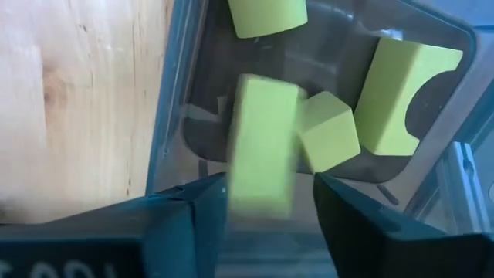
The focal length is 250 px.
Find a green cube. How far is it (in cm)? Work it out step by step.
Location: (330, 140)
Edge pixels: (314, 96), (339, 163)
Apparent size = sqrt((339 - 314)^2 + (163 - 96)^2) = 72 px
Physical size ≈ 4.0 cm
Distance from the camera = focal length * physical size / apparent size = 250 * 4.0 / 72 = 13.9 cm
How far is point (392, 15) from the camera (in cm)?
14.0
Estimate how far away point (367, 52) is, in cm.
14.8
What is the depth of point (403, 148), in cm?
14.2
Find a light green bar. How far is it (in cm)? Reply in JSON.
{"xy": [263, 147], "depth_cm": 11.5}
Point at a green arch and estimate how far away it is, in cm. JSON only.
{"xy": [407, 97], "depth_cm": 12.5}
